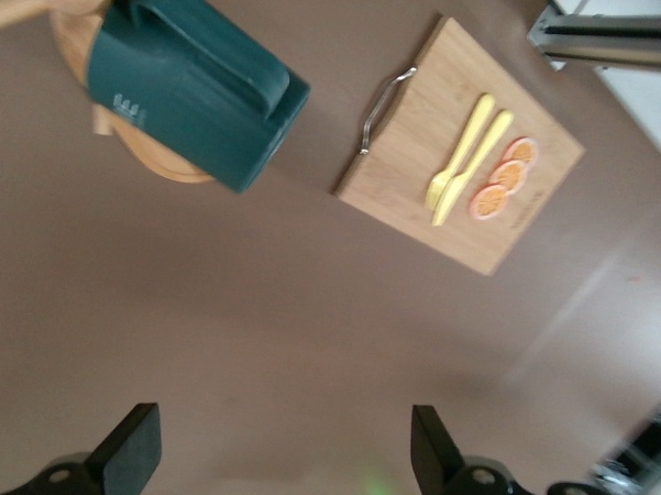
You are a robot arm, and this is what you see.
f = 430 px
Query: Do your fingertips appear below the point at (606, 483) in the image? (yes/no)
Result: No
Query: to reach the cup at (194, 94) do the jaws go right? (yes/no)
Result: No
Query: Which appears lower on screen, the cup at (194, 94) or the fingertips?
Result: The fingertips
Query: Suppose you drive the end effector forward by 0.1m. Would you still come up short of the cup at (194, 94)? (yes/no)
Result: No
